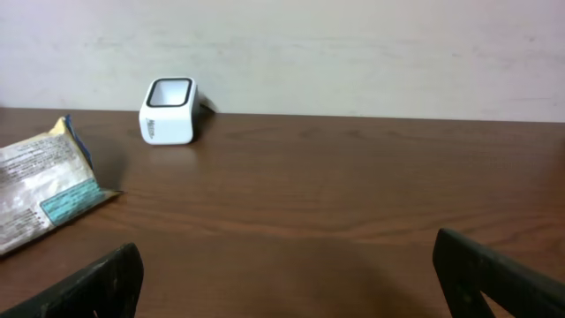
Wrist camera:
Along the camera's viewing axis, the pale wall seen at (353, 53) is 53.2 centimeters out.
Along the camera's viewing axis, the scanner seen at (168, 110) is 47.3 centimeters out.
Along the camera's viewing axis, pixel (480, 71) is 52.8 centimeters out.
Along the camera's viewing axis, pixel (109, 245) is 31.1 centimeters out.
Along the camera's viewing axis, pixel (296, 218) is 34.4 centimeters out.
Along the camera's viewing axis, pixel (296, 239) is 31.7 centimeters out.
